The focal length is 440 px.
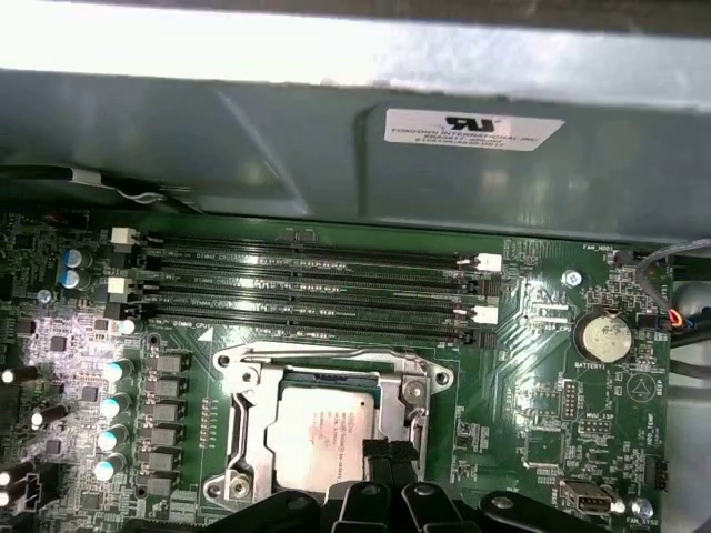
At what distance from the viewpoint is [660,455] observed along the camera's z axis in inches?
7.23

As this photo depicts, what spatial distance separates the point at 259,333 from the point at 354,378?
0.045 m

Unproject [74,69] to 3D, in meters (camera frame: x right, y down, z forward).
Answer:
(-0.028, -0.020, 0.043)

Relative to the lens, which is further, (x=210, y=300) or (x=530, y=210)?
(x=210, y=300)

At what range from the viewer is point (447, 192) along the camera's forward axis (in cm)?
12.8

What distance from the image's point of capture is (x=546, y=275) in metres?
0.188

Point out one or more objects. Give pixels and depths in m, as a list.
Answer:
- cpu cover (250, 418): 0.183 m
- round coin battery (607, 335): 0.180 m
- green motherboard (533, 366): 0.187 m

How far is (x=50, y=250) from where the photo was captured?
195mm

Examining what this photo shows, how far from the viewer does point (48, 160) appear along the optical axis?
0.445 feet

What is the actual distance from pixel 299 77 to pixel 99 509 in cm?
21.9

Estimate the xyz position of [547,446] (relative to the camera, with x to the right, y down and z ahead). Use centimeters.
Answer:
(8.2, 7.4, 18.5)

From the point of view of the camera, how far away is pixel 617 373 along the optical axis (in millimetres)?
186

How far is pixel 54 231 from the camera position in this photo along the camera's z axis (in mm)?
195

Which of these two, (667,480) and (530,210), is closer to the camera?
(530,210)

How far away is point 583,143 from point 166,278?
16.7 centimetres

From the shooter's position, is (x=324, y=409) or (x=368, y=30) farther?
(x=324, y=409)

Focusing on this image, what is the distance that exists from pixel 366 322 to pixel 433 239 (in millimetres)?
46

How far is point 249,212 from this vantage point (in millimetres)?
192
